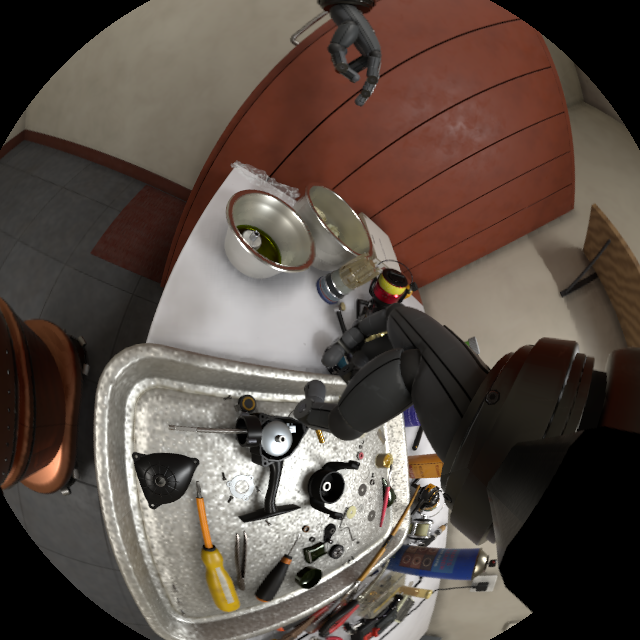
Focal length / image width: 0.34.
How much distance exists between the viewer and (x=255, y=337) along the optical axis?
0.229 m

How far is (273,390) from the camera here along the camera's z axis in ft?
0.694

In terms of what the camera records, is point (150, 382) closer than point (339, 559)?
Yes

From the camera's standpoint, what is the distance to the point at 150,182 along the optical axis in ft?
2.715

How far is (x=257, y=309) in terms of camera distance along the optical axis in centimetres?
24.5

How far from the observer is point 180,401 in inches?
5.81

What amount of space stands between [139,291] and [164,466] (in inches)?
36.36

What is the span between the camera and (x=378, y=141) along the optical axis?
0.341m

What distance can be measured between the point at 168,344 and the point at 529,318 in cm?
83.9

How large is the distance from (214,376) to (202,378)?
0.011 m

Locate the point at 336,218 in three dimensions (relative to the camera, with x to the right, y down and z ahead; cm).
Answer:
(3.3, -20.0, 39.9)

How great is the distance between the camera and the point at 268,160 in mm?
382

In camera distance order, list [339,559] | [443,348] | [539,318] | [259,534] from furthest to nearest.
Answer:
[539,318] → [339,559] → [259,534] → [443,348]

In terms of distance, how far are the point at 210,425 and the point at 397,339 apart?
0.547 feet

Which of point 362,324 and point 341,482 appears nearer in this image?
point 362,324

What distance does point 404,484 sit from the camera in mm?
273

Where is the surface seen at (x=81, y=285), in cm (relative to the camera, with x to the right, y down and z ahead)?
(-98.5, -14.2, 50.2)

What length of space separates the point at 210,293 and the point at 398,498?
41.6 cm

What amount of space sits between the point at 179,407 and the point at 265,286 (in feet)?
0.568

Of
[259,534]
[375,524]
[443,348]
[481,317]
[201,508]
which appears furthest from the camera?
[481,317]

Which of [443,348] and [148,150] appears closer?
[443,348]

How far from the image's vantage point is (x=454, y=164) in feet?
1.186

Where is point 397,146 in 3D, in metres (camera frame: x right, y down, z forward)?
(0.168, -0.375, 0.346)
